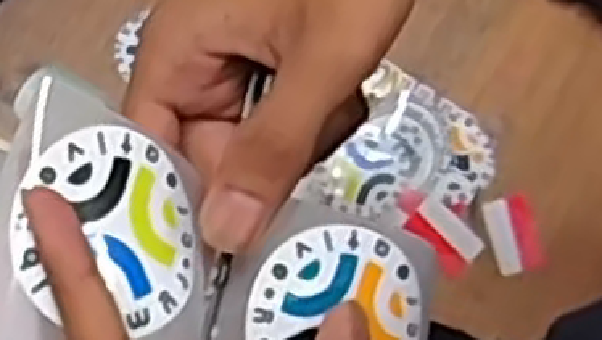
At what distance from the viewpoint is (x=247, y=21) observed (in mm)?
351

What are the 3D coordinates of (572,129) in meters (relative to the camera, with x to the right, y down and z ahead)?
(0.169, -0.025, 0.772)

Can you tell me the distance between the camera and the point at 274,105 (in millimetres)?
338

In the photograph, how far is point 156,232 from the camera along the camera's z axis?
1.131 ft

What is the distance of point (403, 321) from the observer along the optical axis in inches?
14.64

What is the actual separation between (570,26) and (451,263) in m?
0.17

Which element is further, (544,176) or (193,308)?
(544,176)

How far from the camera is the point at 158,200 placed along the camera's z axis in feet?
1.14

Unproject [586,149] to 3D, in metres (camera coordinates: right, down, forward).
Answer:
(0.178, -0.013, 0.771)

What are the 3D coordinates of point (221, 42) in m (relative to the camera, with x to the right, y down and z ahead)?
(-0.023, -0.037, 0.355)

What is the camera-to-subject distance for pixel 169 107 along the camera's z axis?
363 mm

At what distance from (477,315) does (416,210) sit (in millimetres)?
73

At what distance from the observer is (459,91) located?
76.9 cm

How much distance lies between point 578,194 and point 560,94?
6.4cm

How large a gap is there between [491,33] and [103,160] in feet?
1.56

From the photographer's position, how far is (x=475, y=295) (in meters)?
0.75

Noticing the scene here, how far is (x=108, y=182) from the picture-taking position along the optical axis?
0.34 m

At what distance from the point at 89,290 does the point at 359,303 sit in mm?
84

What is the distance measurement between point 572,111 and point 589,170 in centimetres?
3.8
